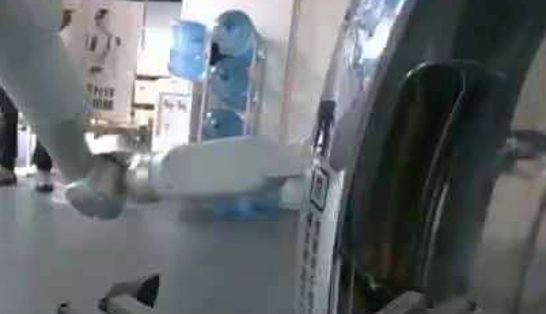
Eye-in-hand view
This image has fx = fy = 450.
How far into the scene is point (84,61), counting from the camera? Reply in plain English.
Answer:
The range from the camera to point (84,61) is 3.41 m.
what is distance of point (94,26) to the camera
Reply in plain English.
Answer:
In camera coordinates, point (94,26) has a depth of 3.42 m.
What is the true 3D distance from point (94,26) to point (188,129)? Reply in plain English.
Answer:
The actual distance between point (94,26) and point (188,129) is close to 1.09 m.
Estimate the distance that separates point (87,18) and point (84,61). Reply in plain English.
Answer:
Going straight from point (87,18) to point (84,61) covers 0.33 m.
Under 6 m from the camera, point (87,18)? (yes/no)
Answer:
yes
Where along the depth axis is point (188,129), counting from the camera? Reply in plain English.
Answer:
The camera is separated from point (188,129) by 3.38 m.
